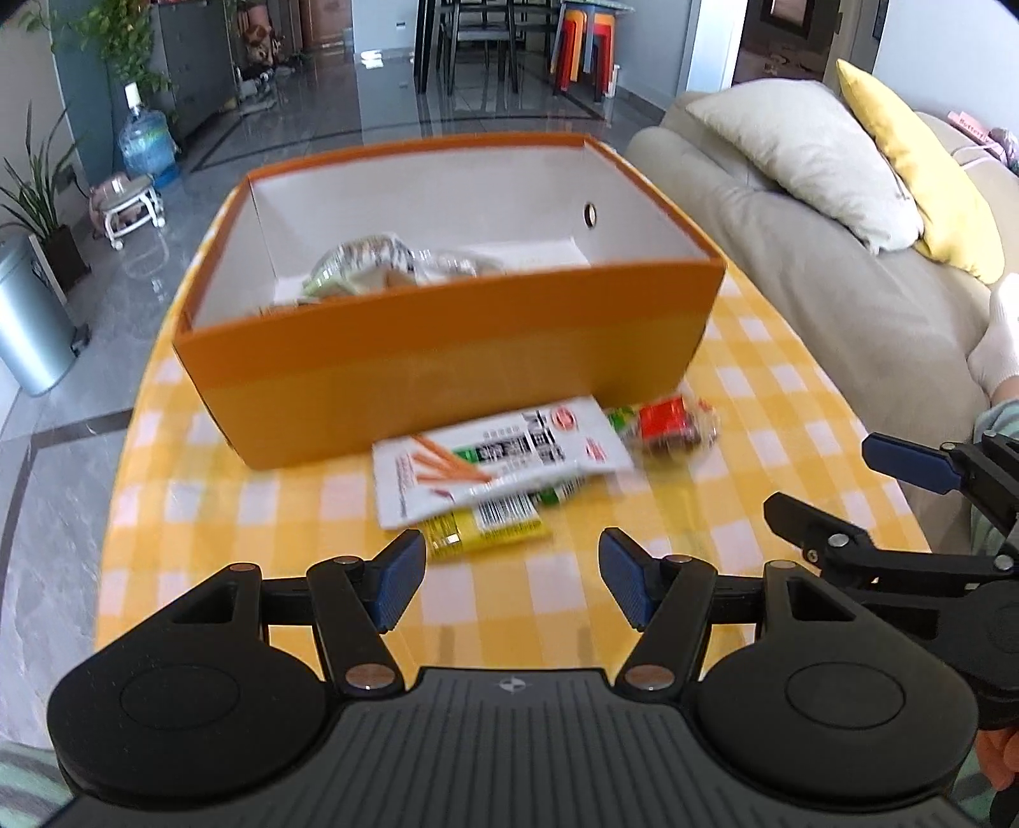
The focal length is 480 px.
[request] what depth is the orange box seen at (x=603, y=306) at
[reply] Close to 0.234 m.
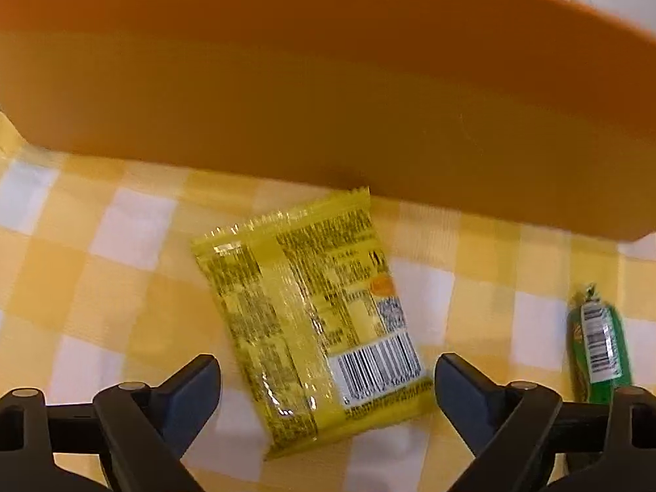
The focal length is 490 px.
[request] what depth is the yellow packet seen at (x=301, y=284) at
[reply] Close to 0.167 m.
